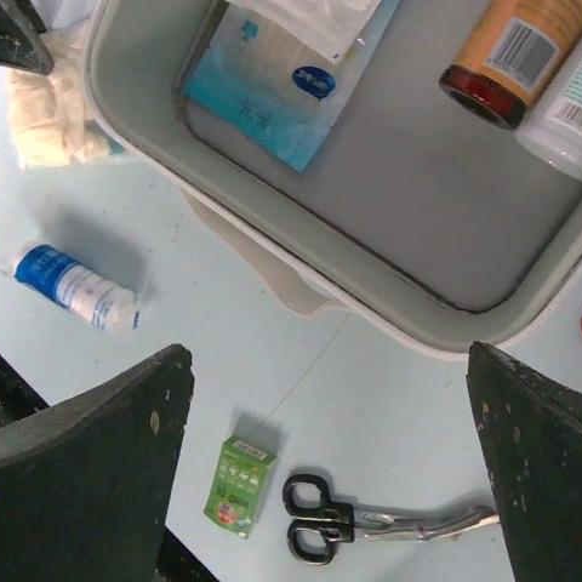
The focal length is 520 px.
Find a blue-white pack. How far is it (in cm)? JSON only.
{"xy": [263, 81], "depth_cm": 30.3}
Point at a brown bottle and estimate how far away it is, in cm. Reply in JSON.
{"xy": [528, 30], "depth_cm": 22.6}
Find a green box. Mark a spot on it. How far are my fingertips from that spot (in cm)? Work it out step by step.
Where the fingertips would meet: pixel (328, 353), depth ≈ 14.9 cm
Green box: pixel (245, 461), depth ≈ 33.9 cm
Forward = object depth - fingertip depth = 33.9 - 14.9 = 19.0 cm
Right of the fingertips ≈ -5.5 cm
Down from the fingertips ≈ 9.2 cm
Straight-line distance = √(forward² + right² + down²) = √(19.0² + (-5.5)² + 9.2²) = 21.8 cm
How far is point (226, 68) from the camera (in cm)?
30.9
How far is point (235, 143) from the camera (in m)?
0.319
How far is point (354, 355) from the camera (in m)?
0.323
